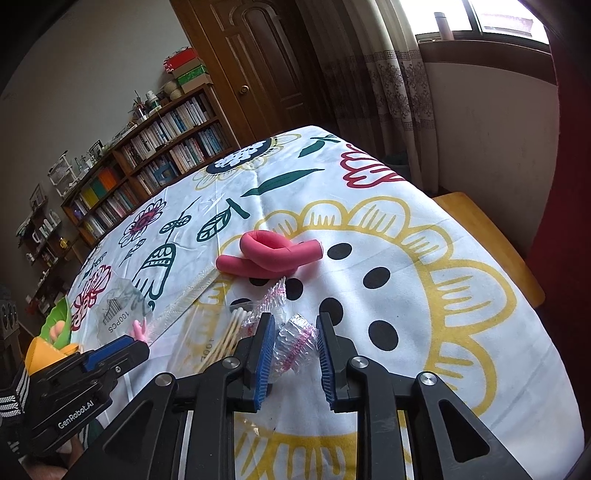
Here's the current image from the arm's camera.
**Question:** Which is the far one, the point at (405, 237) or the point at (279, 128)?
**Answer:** point at (279, 128)

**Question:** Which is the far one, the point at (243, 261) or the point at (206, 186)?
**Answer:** point at (206, 186)

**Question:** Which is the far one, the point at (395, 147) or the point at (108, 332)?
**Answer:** point at (395, 147)

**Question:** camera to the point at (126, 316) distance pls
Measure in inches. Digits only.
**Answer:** 7.8

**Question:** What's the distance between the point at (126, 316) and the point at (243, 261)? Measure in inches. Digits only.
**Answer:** 6.4

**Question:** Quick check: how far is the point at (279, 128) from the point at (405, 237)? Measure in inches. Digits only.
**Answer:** 67.7

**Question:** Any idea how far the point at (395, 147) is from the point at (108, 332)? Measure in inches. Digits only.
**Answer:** 59.0

